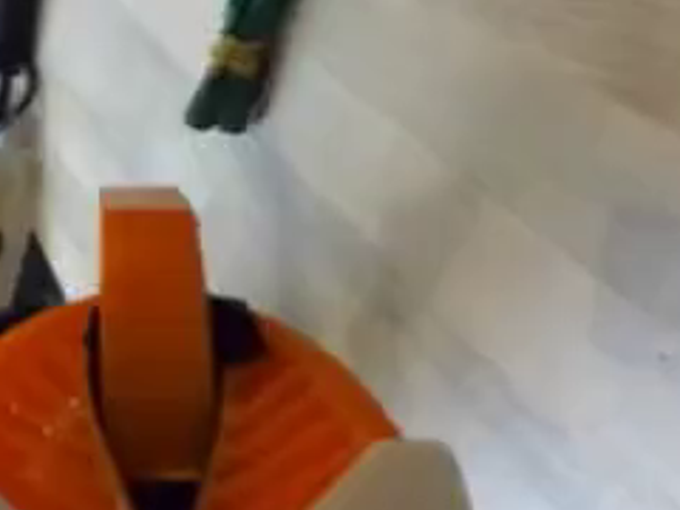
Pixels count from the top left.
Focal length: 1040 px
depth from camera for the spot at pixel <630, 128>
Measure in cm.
About 30.8 cm
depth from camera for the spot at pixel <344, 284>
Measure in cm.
About 42.0 cm
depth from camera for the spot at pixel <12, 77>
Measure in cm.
About 83.5 cm
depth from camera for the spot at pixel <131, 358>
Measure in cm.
About 17.9 cm
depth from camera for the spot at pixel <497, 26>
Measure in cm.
About 35.4 cm
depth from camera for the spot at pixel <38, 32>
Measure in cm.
About 78.8 cm
